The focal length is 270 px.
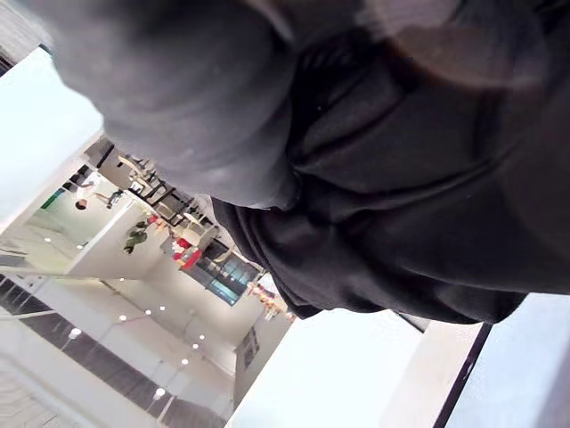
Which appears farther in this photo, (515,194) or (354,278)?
(354,278)

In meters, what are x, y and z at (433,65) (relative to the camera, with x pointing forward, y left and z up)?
(0.059, -0.034, 0.035)

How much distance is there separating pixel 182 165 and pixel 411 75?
6.0 centimetres

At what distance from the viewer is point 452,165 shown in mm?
67

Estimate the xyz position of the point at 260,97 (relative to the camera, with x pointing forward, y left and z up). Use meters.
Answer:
(0.061, 0.004, 0.028)

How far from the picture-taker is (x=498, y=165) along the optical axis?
65mm

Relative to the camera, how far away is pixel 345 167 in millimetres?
74

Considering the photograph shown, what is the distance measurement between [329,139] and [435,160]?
2.7cm

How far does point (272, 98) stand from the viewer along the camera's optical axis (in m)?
0.062

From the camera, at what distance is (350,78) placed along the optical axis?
6.3cm

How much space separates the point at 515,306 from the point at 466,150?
2.48 inches

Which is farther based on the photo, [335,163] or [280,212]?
[280,212]

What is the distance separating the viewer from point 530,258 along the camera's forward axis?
68mm

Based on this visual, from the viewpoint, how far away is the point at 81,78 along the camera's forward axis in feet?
0.190

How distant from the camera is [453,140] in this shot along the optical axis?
0.065 metres

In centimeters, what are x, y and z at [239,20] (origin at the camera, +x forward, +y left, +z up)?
(4.8, 0.7, 3.6)

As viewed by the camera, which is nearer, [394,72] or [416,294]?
[394,72]

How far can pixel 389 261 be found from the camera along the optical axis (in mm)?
88

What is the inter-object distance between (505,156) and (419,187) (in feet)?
0.064

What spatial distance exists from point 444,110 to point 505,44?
1.6 centimetres

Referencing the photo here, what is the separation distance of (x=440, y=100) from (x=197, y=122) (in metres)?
0.056
